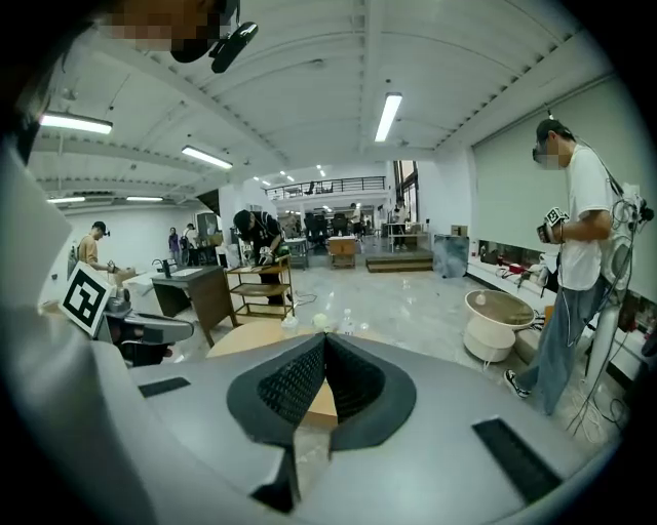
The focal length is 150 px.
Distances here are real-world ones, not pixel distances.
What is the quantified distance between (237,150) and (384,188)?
416.8cm

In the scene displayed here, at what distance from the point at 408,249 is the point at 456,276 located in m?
1.637

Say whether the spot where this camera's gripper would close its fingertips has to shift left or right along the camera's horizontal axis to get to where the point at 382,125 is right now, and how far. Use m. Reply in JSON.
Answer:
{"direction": "right", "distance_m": 0.761}

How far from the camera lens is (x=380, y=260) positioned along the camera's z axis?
3408mm

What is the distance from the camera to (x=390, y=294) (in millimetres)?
2147

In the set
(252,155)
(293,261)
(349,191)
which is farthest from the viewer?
(349,191)

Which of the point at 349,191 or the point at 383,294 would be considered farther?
the point at 349,191

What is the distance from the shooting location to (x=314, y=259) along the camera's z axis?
3982 millimetres

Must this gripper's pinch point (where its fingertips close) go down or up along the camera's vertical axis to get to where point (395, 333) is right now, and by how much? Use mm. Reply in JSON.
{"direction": "down", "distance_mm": 669}

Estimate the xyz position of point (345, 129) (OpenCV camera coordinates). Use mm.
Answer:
(297, -2350, 2301)

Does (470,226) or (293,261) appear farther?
(293,261)

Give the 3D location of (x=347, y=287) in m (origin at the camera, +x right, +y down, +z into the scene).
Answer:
(0.312, 0.480, 2.567)

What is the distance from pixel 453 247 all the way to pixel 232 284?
4.334 meters

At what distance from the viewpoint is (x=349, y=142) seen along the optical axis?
2.740 meters

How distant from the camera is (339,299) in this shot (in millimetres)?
2149

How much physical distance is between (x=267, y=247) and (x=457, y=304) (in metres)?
2.425

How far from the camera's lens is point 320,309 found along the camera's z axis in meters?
1.934

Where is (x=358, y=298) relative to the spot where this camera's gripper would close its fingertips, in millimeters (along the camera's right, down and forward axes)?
(429, 510, 2020)

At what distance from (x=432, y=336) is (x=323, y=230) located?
3.876 meters

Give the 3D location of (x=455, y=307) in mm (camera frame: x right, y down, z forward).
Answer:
(1585, 602, 1574)

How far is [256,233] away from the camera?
1.555 metres

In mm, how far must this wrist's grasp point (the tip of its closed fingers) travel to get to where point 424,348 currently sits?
1464

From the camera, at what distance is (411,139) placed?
8.280ft

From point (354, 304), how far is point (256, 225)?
1.544 meters

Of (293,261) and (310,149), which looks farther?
(293,261)

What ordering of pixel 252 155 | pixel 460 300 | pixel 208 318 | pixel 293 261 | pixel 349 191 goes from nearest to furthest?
pixel 208 318
pixel 460 300
pixel 252 155
pixel 293 261
pixel 349 191

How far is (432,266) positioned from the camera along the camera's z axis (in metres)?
2.935
